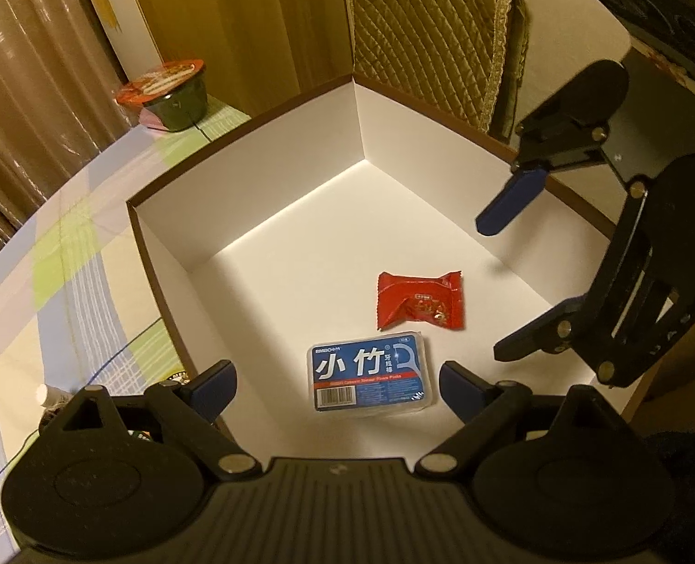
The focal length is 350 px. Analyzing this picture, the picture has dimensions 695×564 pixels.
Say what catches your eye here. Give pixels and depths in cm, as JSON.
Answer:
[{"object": "checked tablecloth", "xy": [59, 263], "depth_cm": 38.5}, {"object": "white box", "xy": [272, 139], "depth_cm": 29.5}, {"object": "blue floss pick case", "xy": [372, 380], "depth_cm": 23.0}, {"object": "instant noodle bowl", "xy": [172, 95], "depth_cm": 42.3}, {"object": "red snack packet", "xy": [421, 300], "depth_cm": 26.0}]

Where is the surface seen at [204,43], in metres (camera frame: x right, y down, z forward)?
(-0.300, -0.507, 0.555)

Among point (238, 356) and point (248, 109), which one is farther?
point (248, 109)

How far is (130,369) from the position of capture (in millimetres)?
291

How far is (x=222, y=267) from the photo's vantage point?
335 millimetres

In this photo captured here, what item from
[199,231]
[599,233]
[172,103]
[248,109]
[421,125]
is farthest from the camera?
[248,109]

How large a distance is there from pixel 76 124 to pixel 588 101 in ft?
5.371

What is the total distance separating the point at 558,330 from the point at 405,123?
234 millimetres

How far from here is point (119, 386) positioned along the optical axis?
11.12 inches

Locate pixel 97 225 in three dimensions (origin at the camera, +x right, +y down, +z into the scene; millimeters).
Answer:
(-372, -85, 411)

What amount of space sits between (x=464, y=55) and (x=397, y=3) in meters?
0.199

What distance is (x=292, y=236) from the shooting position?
34.3 cm

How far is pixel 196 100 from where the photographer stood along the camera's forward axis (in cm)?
46.5

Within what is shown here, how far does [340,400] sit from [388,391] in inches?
1.30

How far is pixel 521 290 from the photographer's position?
0.918 feet

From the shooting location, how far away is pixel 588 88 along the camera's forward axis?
12.3 centimetres

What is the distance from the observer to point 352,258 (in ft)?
1.055

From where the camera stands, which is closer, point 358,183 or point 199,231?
point 199,231
